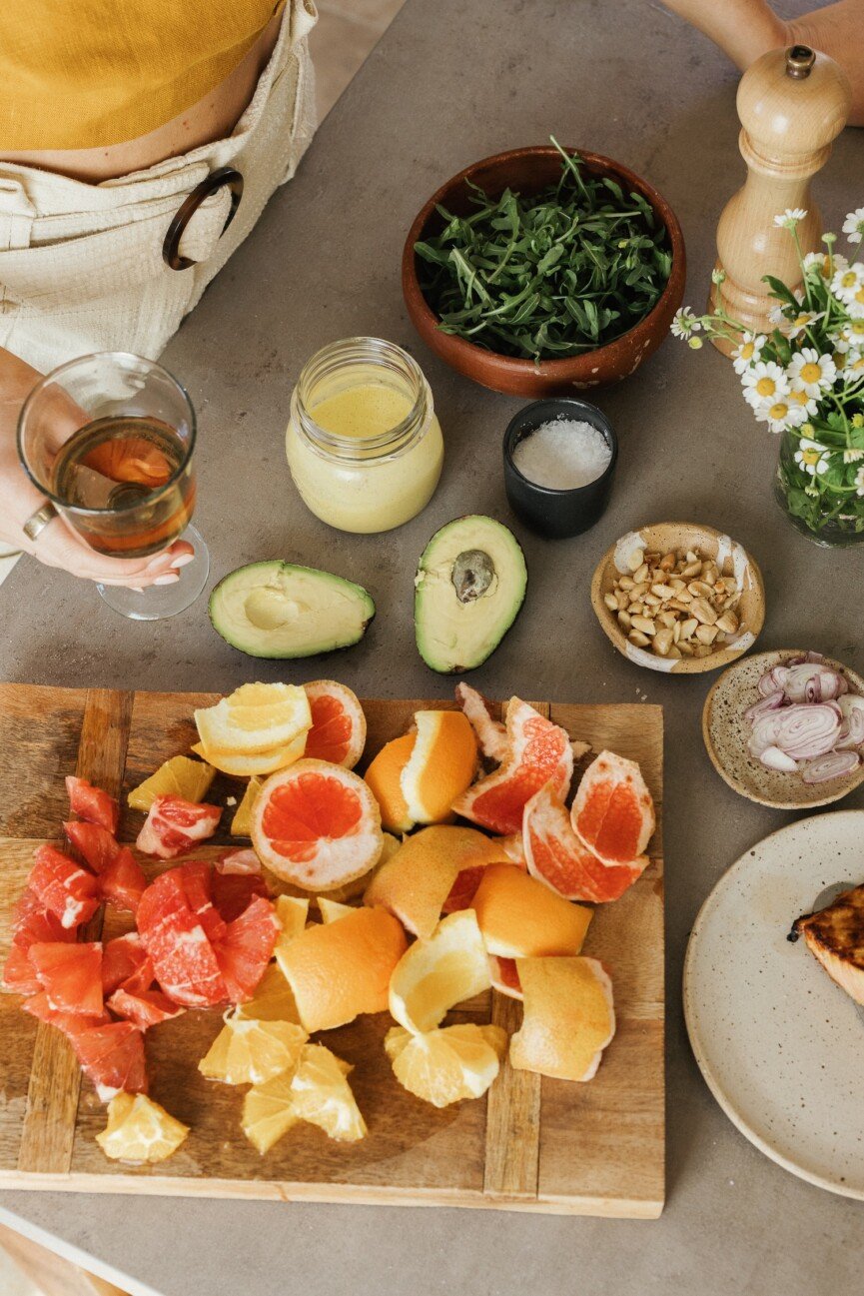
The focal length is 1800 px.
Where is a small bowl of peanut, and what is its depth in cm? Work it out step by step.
Location: (679, 598)
Opposite edges: (591, 583), (764, 614)
Apparent span = √((764 − 591)² + (614 − 583)²) = 176 px
Real span ≈ 10.7 cm
Depth = focal length × real span / apparent span = 1800 × 10.7 / 176 = 109.4 cm
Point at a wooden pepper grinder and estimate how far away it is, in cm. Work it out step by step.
Location: (776, 175)
Opposite edges: (727, 354), (807, 46)
Apparent span = √((807 − 727)² + (354 − 46)²) = 318 px
Real span ≈ 18.7 cm
Depth = focal length × real span / apparent span = 1800 × 18.7 / 318 = 105.8 cm
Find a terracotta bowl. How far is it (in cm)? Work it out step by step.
Location: (546, 371)
Opposite edges: (440, 187), (635, 371)
Apparent span = √((635 − 440)² + (371 − 187)²) = 268 px
Real span ≈ 16.6 cm
Depth = focal length × real span / apparent span = 1800 × 16.6 / 268 = 111.5 cm
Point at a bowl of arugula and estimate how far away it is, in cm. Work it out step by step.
Location: (544, 271)
Opposite edges: (402, 279), (684, 263)
Apparent span = √((684 − 402)² + (279 − 263)²) = 282 px
Real span ≈ 17.9 cm
Depth = focal length × real span / apparent span = 1800 × 17.9 / 282 = 114.3 cm
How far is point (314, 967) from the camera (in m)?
0.97
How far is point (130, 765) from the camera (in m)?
1.08
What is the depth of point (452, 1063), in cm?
97.4
